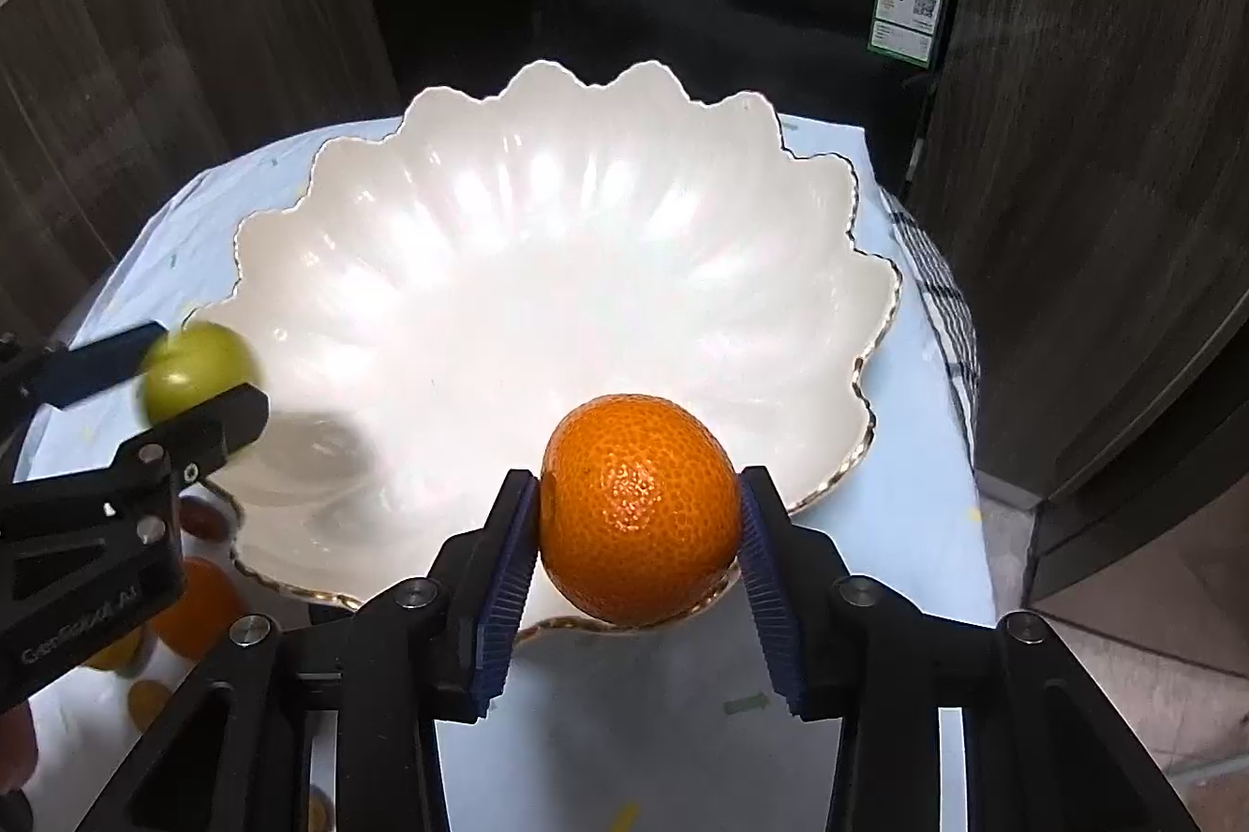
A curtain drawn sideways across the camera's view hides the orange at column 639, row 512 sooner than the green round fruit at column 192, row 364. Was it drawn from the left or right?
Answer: right
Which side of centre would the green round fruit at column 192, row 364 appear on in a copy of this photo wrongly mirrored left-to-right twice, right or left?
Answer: left
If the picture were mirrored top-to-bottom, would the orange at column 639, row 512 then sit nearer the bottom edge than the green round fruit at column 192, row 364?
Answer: no
